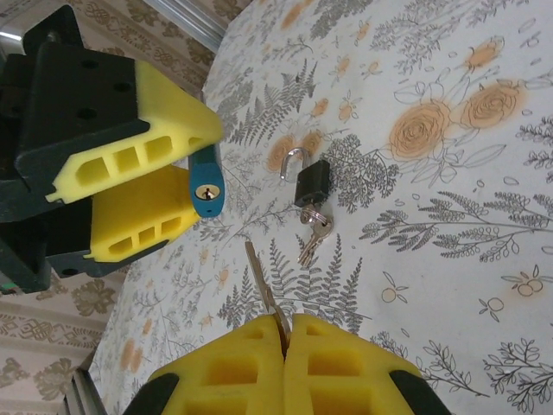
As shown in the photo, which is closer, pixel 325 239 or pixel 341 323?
pixel 341 323

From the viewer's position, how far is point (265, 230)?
300mm

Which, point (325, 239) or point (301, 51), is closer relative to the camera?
point (325, 239)

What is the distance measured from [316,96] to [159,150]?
229 mm

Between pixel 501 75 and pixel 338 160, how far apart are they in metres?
0.12

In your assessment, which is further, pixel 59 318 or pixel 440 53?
pixel 59 318

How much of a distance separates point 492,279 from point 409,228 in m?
0.05

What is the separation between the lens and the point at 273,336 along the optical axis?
79 millimetres

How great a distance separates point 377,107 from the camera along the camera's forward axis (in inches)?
9.84

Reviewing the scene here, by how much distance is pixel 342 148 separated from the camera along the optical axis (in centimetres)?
26.2

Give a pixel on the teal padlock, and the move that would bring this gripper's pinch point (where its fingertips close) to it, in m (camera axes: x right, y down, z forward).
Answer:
(206, 177), offset (-0.031, -0.048, 0.045)

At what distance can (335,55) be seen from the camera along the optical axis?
0.32m

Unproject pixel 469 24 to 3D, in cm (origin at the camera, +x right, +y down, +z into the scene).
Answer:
(12.2, -11.6, 21.3)

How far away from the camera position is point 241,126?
43.7 centimetres

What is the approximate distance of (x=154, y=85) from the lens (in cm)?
12.3

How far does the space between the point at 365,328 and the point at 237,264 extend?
15.5 cm

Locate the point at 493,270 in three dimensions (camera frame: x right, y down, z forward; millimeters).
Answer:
(95, 28, 148)

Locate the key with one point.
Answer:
(263,295)

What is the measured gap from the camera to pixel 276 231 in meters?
0.29
